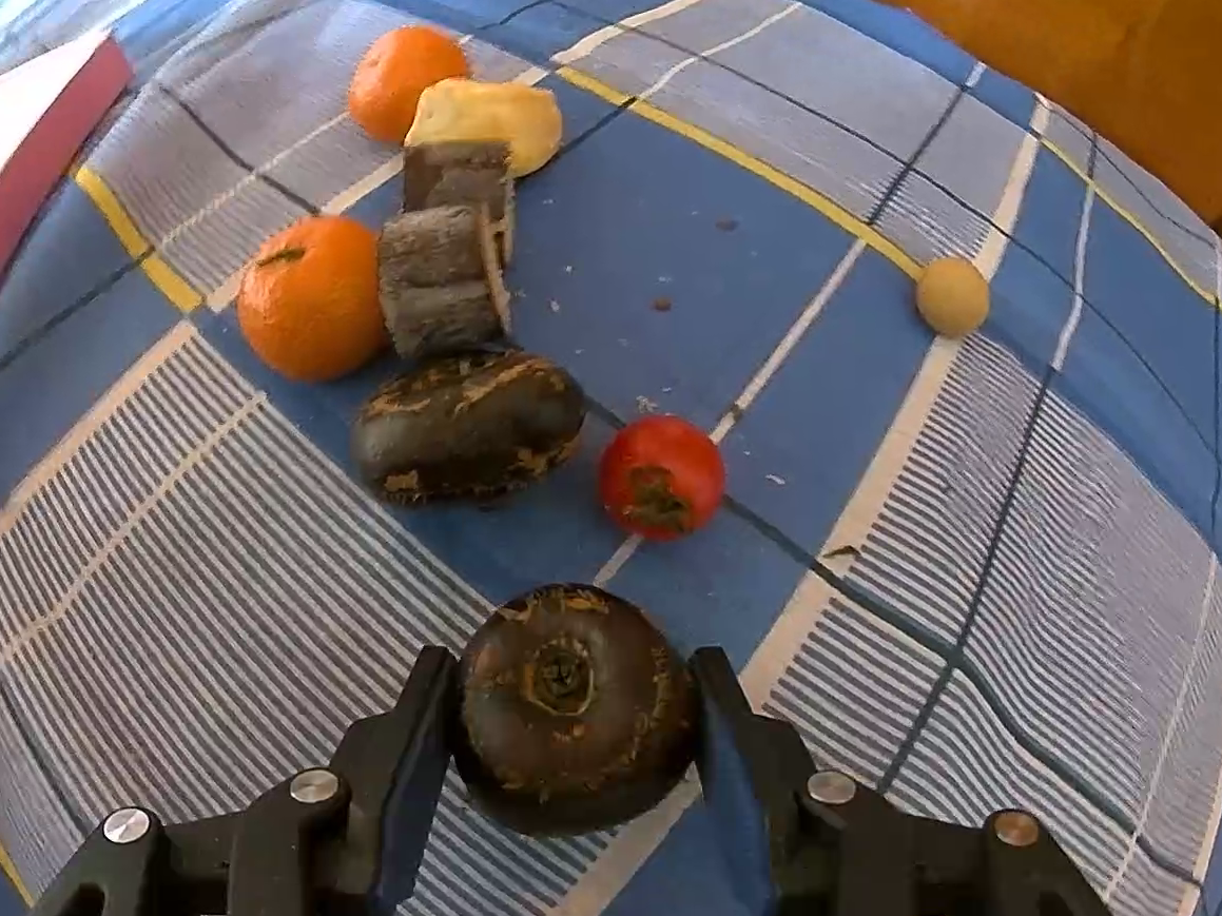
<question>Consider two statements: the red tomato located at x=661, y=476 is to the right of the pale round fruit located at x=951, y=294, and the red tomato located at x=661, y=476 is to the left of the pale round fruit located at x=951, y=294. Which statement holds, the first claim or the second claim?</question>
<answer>The second claim</answer>
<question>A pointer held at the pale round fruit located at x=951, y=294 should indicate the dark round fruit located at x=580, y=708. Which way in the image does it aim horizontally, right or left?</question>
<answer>Left</answer>
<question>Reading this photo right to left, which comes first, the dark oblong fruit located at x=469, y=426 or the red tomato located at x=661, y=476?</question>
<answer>The red tomato</answer>
